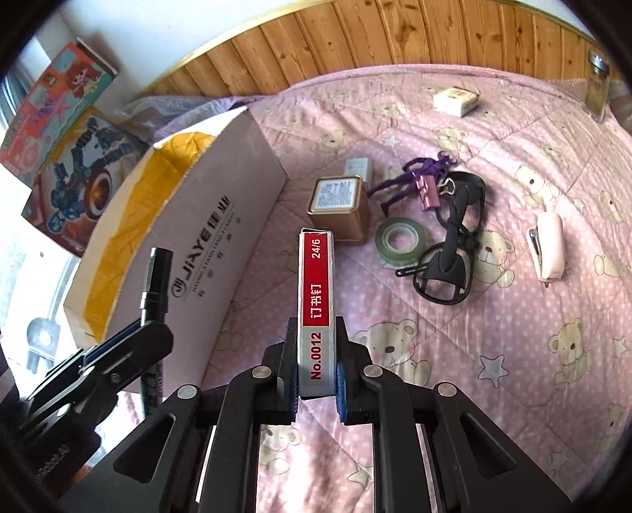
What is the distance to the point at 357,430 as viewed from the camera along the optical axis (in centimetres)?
15.3

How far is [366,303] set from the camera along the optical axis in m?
0.202

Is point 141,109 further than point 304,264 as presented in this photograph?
Yes

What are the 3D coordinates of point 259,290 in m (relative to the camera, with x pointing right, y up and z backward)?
(-0.055, -0.030, -0.248)

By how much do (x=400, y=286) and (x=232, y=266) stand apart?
0.168 metres

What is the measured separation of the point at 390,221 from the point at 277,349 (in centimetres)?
17.6

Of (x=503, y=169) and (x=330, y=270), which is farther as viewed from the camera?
(x=503, y=169)

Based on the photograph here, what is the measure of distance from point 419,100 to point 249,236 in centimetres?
36.8

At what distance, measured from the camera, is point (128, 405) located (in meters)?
0.227

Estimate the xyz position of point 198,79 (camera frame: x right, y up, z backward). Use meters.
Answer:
(-0.340, 0.544, -0.517)

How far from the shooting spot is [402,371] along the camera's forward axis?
0.165 metres

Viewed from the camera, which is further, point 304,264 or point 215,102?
point 215,102

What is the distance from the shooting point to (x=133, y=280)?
0.477 ft

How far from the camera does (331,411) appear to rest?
0.547 ft

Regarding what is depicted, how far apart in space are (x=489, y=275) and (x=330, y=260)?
165 mm

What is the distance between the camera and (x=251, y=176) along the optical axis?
0.817ft

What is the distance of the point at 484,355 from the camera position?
5.73 inches

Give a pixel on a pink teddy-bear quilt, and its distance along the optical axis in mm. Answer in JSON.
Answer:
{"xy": [494, 316], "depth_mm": 156}
